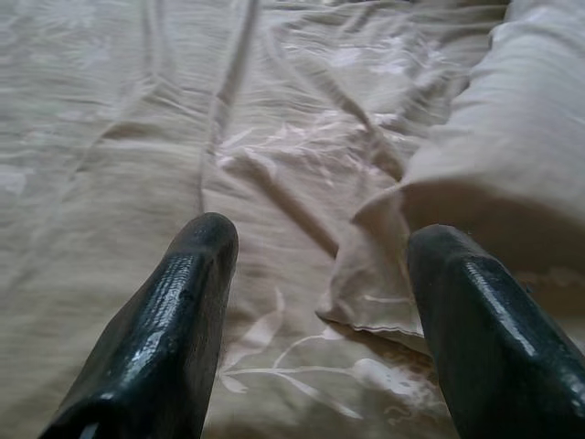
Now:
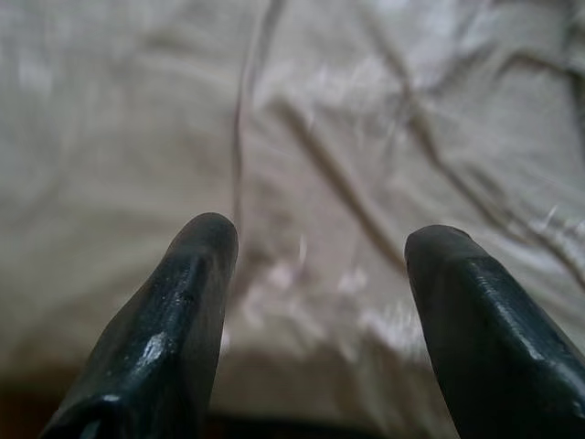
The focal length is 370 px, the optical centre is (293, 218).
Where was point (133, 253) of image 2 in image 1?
[96, 331]
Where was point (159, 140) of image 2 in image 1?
[123, 215]
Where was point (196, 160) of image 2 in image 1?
[161, 227]
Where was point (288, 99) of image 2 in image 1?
[249, 155]
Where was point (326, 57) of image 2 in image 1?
[285, 114]
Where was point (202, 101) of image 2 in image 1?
[165, 173]
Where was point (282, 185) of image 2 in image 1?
[251, 236]
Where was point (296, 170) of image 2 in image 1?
[264, 220]
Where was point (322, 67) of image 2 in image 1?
[281, 123]
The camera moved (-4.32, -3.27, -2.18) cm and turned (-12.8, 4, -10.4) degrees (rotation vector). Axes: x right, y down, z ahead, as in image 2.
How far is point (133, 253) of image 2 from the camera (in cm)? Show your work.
In image 1: (96, 331)
Lens distortion: small
Corrected for the turn = (96, 331) rotated by (12.8, -4, 10.4) degrees = (58, 209)
Parallax in x = 58 - 133 = -75 px
Pixels from centre = 58 - 293 = -235 px
Depth = (focal length × move right - pixels from centre × move ahead) / parallax = (370 × (-4.32) - (-235) × (-2.18)) / (-75) = (-1598.4 - 512.3) / (-75) = -2110.7 / (-75) = 28.1 cm
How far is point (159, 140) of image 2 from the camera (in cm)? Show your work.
In image 1: (123, 215)
Lens distortion: small
Corrected for the turn = (123, 215) rotated by (12.8, -4, 10.4) degrees = (95, 94)
Parallax in x = 95 - 159 = -64 px
Pixels from centre = 95 - 293 = -198 px
Depth = (focal length × move right - pixels from centre × move ahead) / parallax = (370 × (-4.32) - (-198) × (-2.18)) / (-64) = (-1598.4 - 431.64) / (-64) = -2030.04 / (-64) = 31.7 cm
